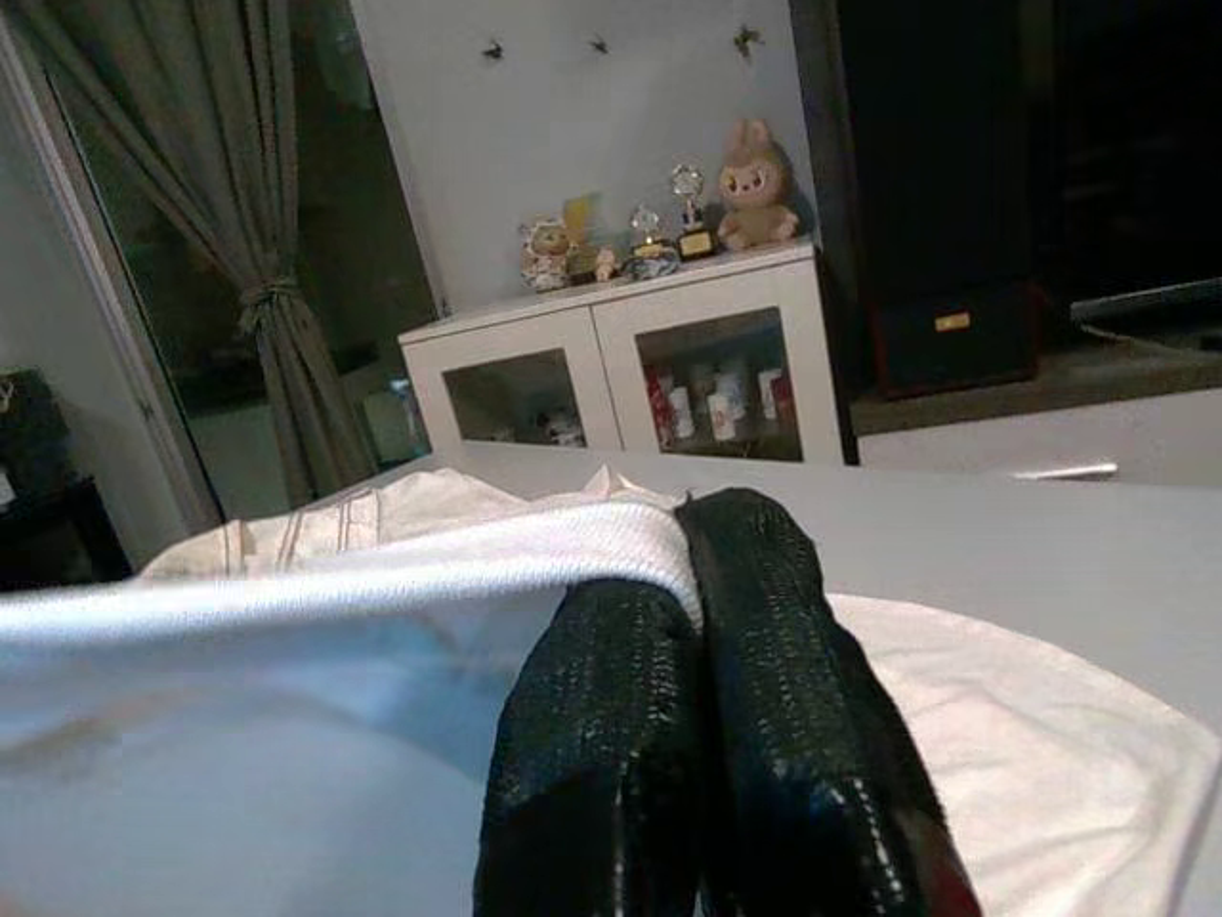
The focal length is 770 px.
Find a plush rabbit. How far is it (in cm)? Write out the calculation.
Location: (753, 182)
Endpoints: (718, 185), (787, 185)
Size in pixels = 787 - 718 = 69 px
Actual size ~ 13.4 cm
Depth = focal length * actual size / size in pixels = 770 * 13.4 / 69 = 149.5 cm
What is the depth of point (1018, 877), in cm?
32.2
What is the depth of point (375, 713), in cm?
10.4
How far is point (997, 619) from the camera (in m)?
0.496
